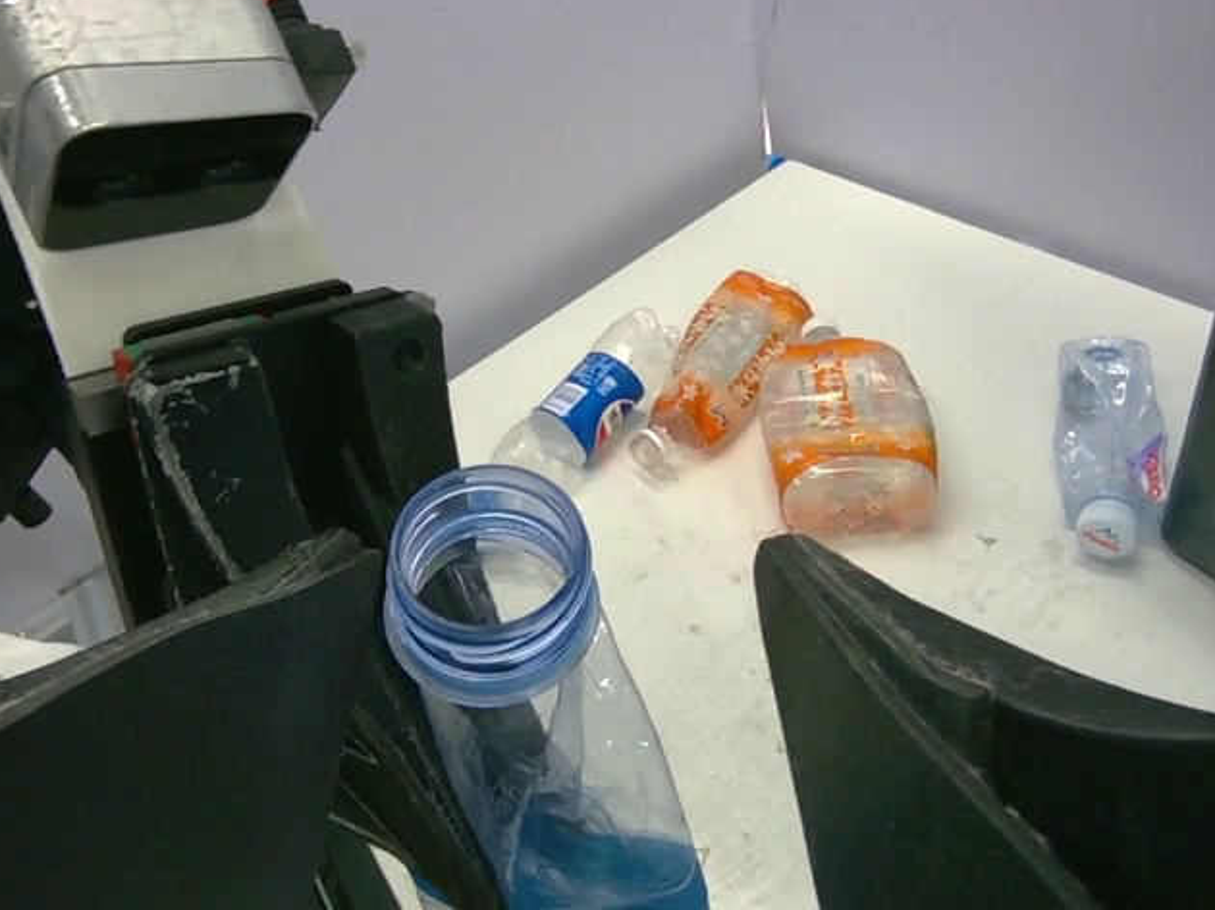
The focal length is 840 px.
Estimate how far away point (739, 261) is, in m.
0.81
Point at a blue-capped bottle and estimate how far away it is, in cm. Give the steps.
Location: (554, 442)
Endpoints: (565, 378), (620, 424)
Apparent span = √((620 − 565)² + (424 − 378)²) = 72 px
True span ≈ 5.6 cm
Distance from the camera = focal length × true span ÷ apparent span = 840 × 5.6 ÷ 72 = 65.3 cm
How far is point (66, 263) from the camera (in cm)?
14.8
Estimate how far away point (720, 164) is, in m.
0.92
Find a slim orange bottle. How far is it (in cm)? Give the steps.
Location: (849, 442)
Endpoints: (765, 434), (928, 417)
Apparent span = √((928 − 765)² + (434 − 417)²) = 164 px
True span ≈ 10.4 cm
Distance from the camera = focal length × true span ÷ apparent span = 840 × 10.4 ÷ 164 = 53.3 cm
